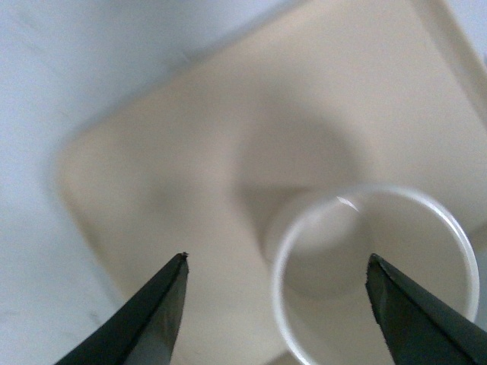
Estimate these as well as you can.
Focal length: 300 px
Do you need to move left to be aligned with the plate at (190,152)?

yes

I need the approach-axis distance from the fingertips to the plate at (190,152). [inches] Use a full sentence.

Measured along the approach axis, the fingertips are short of the plate at (190,152) by 4.7 inches.

